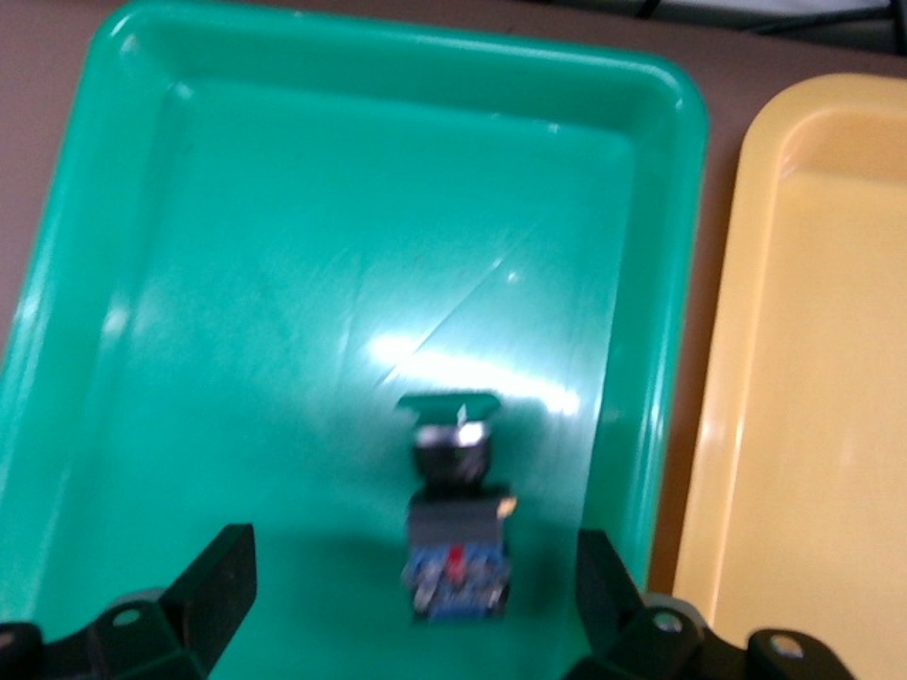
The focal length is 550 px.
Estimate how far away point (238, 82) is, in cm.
24.3
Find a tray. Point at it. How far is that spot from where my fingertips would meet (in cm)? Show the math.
Where the fingertips would meet: at (420, 541), depth ~ 16.4 cm
Tray: at (316, 218), depth ~ 23.6 cm
Ahead = object depth - fingertip depth = 23.6 - 16.4 = 7.2 cm
Right of the fingertips ~ -5.0 cm
Down from the fingertips ~ -11.3 cm
Distance = sqrt(ahead**2 + right**2 + down**2) = sqrt(7.2**2 + (-5.0)**2 + (-11.3)**2) = 14.3 cm
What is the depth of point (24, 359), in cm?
21.0
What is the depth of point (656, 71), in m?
0.206
